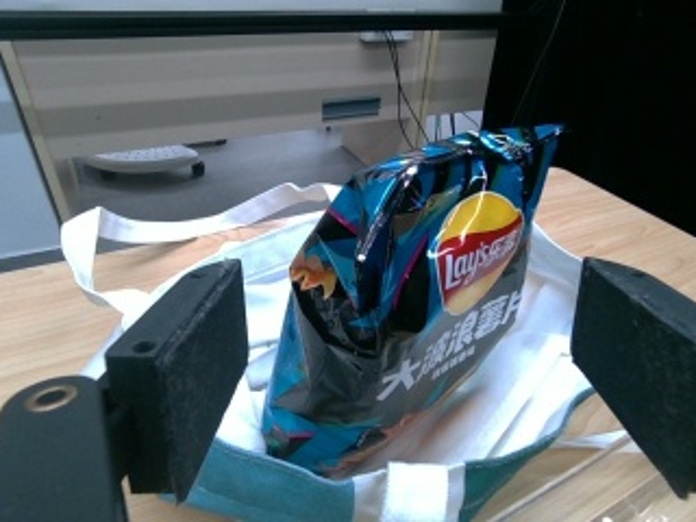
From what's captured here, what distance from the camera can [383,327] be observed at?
182mm

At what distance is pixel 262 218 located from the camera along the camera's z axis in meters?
0.510

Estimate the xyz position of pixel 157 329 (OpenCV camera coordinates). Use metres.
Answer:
(-0.029, 0.010, 0.072)

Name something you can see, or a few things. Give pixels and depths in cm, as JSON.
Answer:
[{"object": "chip bag", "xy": [412, 294], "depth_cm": 18.3}]

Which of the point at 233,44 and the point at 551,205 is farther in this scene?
the point at 233,44

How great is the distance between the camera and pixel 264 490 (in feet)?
0.593

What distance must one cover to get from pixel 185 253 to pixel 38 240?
3.544ft

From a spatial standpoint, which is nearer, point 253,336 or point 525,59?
point 253,336

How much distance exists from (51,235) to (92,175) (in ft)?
1.863

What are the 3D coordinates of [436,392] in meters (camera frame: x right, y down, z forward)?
(0.045, 0.067, 0.238)

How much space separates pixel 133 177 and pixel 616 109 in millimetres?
1673

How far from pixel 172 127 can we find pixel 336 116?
1.618ft

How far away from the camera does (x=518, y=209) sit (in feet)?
0.700

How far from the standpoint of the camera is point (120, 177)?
179.1 centimetres

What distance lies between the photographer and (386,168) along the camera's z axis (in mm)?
171

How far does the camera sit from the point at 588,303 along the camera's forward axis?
0.095 metres

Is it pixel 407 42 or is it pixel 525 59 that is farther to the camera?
pixel 407 42

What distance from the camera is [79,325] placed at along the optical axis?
378 millimetres
